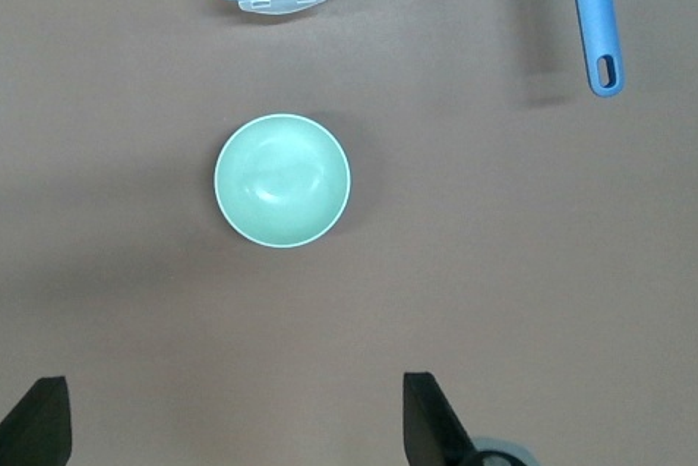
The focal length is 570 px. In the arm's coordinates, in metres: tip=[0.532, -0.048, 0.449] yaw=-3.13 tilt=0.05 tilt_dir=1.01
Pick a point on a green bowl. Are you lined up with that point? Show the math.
Green bowl: pixel (281, 169)
Where the gripper would land: (272, 167)
Offset right in the picture ≈ 0.010 m
Offset up in the picture ≈ -0.002 m
Picture right, in the arm's axes = (cos(yaw), sin(yaw)) = (cos(-3.13), sin(-3.13)) = (-1.000, -0.012)
Picture up, in the arm's axes = (-sin(yaw), cos(yaw)) = (0.012, -1.000)
Move = offset right × picture right + offset up × picture up = 0.010 × (-1.000, -0.012) + (-0.002) × (0.012, -1.000) = (-0.010, 0.002) m
Target = tip + move = (0.532, -0.048) + (-0.010, 0.002) = (0.522, -0.046) m
Distance to move = √((-0.010)² + 0.002²) = 0.010 m
Lined up (within 0.02 m)? 0.010 < 0.02, so yes
